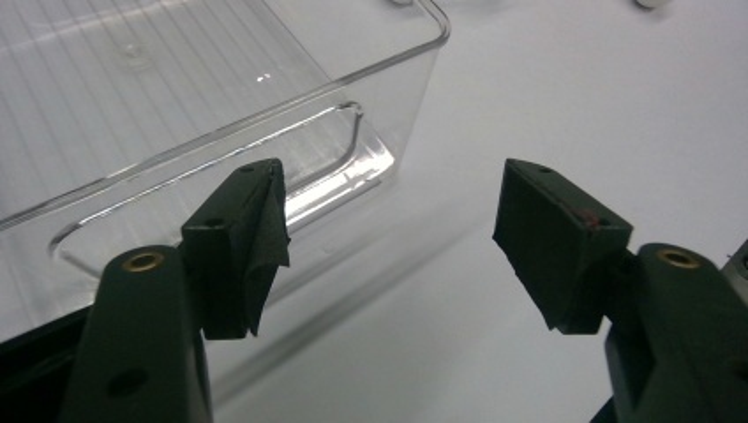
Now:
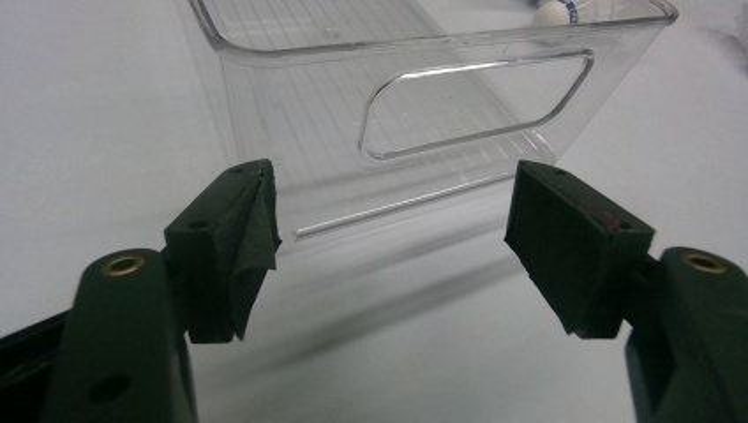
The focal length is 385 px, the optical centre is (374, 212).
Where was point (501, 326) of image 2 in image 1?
[330, 381]
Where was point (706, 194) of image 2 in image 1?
[564, 166]
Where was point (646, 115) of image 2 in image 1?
[511, 77]
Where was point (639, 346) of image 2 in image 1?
on the gripper
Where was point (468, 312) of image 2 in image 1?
[295, 375]
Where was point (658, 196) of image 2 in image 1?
hidden
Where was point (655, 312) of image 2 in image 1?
on the gripper
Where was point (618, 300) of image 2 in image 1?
on the gripper
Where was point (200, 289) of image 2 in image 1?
on the gripper
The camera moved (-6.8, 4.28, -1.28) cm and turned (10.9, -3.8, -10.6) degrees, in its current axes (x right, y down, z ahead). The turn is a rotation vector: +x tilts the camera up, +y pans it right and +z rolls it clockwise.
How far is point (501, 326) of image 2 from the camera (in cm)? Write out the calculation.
Match in image 1: (330, 381)
Lens distortion: small
With the camera's turn undone = (330, 381) rotated by (-10.9, 3.8, 10.6) degrees = (312, 465)
Parallax in x = 312 - 501 = -189 px
Pixels from centre = 312 - 374 = -62 px
Depth = (focal length * move right - pixels from centre * move ahead) / parallax = (385 * (-6.8) - (-62) * (-1.28)) / (-189) = (-2618 - 79.36) / (-189) = -2697.36 / (-189) = 14.3 cm
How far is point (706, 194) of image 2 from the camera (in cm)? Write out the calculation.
Match in image 1: (564, 166)
Lens distortion: small
With the camera's turn undone = (564, 166) rotated by (-10.9, 3.8, 10.6) degrees = (596, 278)
Parallax in x = 596 - 706 = -110 px
Pixels from centre = 596 - 374 = 222 px
Depth = (focal length * move right - pixels from centre * move ahead) / parallax = (385 * (-6.8) - 222 * (-1.28)) / (-110) = (-2618 - (-284.16)) / (-110) = -2333.84 / (-110) = 21.2 cm
